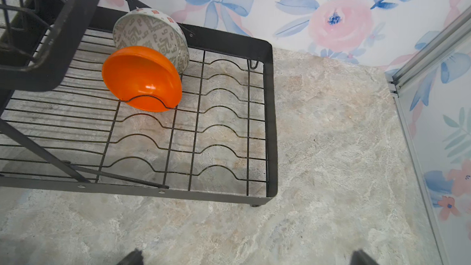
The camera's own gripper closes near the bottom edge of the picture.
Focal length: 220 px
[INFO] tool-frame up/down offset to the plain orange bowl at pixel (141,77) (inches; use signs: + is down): -0.5
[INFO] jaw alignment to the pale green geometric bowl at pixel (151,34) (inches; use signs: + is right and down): (-5.5, -2.9)
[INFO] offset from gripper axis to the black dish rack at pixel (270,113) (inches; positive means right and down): (1.8, 1.7)
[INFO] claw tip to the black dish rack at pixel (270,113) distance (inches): 11.8
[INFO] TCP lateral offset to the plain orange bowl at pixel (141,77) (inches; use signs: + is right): -6.5
